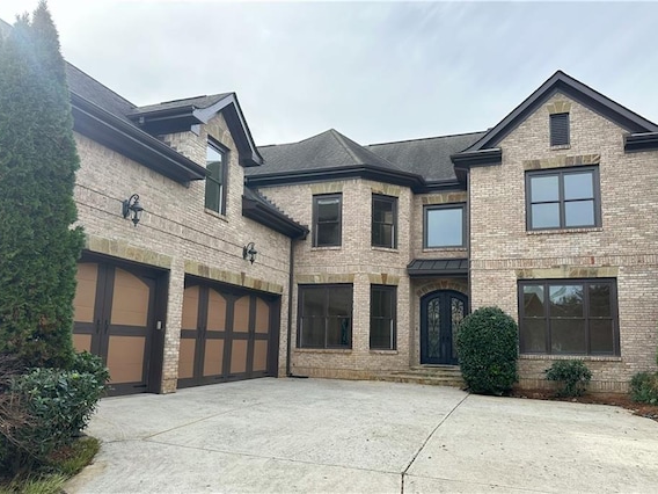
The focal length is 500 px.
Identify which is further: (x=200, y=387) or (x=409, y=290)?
(x=409, y=290)

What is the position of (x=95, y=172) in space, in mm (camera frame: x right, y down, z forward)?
(-3701, -1184, 7931)

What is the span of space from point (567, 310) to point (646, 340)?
1.82 metres

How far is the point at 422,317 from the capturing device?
50.9ft

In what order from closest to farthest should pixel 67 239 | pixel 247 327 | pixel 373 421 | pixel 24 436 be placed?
pixel 24 436
pixel 67 239
pixel 373 421
pixel 247 327

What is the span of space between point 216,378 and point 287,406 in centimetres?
357

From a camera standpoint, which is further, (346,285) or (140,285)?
(346,285)

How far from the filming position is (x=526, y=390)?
39.9ft

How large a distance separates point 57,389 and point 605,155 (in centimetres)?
1297

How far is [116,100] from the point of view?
10978 millimetres

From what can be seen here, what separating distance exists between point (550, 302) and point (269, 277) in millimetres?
7426

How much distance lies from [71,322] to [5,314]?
72cm

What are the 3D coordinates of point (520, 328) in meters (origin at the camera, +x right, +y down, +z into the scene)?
(4.94, 2.10, 12.74)

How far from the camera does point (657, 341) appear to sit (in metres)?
11.6

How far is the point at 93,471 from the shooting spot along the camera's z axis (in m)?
4.70

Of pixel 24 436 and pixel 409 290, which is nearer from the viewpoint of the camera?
pixel 24 436

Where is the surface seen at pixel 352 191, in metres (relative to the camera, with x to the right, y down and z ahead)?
(0.71, -1.65, 14.91)

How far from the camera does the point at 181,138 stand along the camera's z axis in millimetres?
10334

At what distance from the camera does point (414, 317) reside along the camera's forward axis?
15.4 m

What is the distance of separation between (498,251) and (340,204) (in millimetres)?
4825

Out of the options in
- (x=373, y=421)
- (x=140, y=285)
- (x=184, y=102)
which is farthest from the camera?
(x=184, y=102)

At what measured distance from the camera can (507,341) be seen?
11817 millimetres

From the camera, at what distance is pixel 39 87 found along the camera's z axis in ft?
17.2
